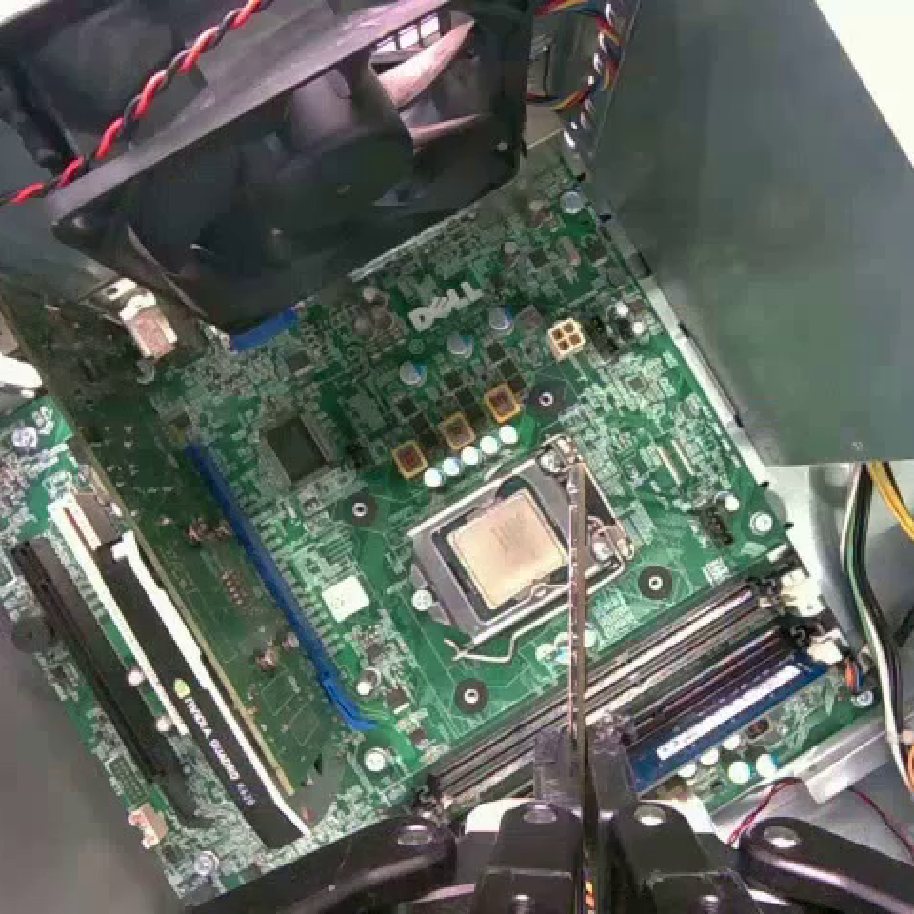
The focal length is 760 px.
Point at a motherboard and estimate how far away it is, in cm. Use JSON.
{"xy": [271, 547], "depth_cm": 25.6}
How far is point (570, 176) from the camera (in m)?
0.266
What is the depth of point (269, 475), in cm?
25.7
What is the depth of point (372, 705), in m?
0.257
